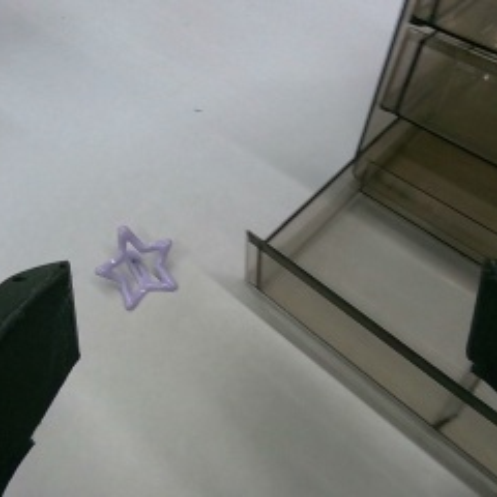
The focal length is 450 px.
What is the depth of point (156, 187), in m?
0.197
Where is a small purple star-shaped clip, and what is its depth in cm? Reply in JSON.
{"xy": [137, 278], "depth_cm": 16.9}
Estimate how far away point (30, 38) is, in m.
0.271
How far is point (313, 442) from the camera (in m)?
0.135
